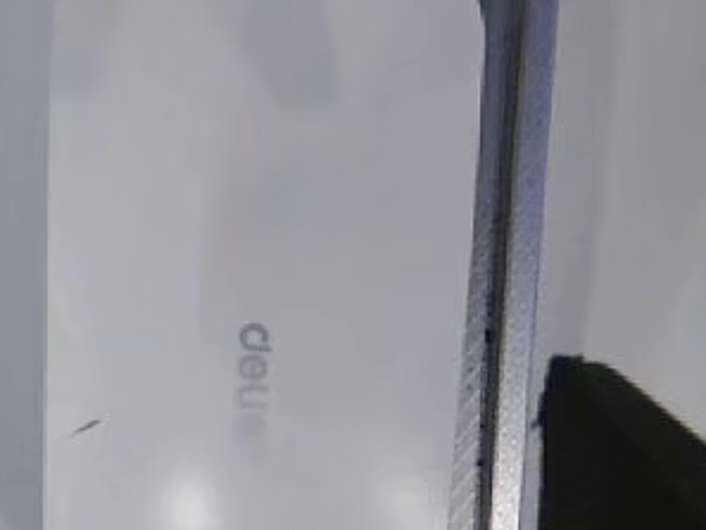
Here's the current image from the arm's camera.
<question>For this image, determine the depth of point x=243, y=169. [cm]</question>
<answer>Around 17.6 cm</answer>
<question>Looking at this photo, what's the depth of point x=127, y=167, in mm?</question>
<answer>Around 176 mm</answer>
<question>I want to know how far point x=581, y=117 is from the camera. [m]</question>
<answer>Around 0.206 m</answer>
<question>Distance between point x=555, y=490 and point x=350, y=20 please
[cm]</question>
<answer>Around 8.3 cm</answer>
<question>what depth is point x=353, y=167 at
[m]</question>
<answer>Around 0.177 m</answer>
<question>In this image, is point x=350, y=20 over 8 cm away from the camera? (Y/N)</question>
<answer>Y</answer>
